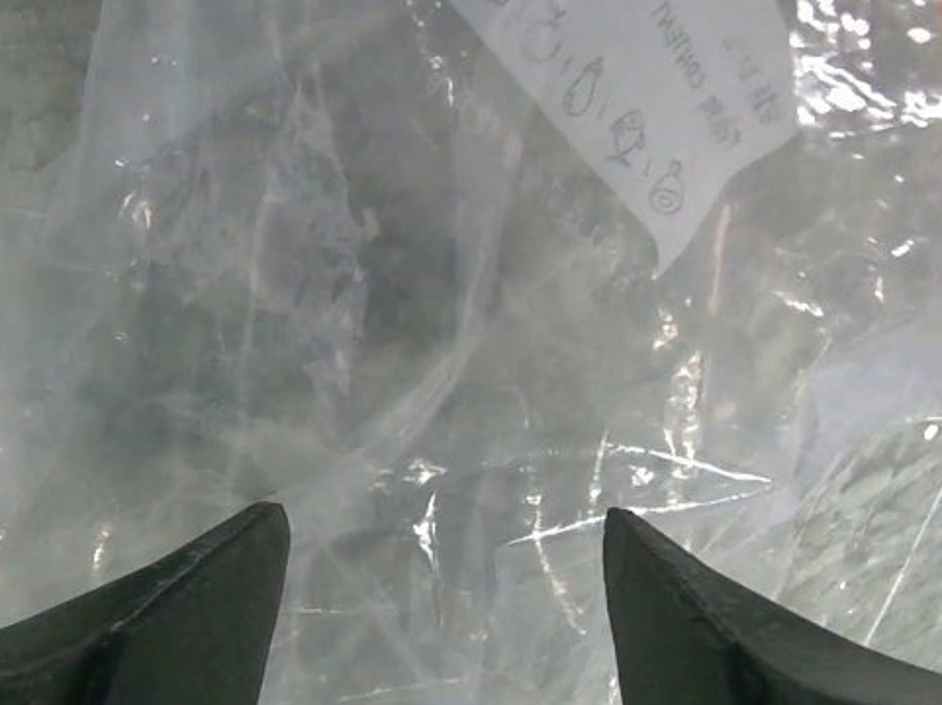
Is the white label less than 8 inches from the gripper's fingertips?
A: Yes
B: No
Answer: A
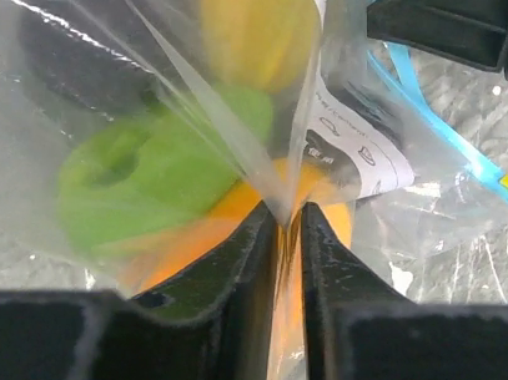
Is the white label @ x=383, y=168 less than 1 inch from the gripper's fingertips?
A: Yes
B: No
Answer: B
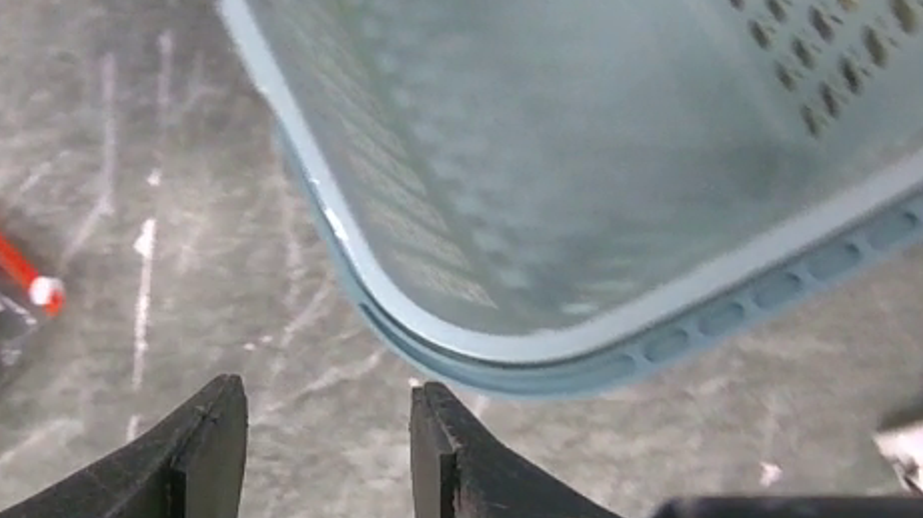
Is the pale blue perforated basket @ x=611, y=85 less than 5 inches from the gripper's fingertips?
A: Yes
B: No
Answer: B
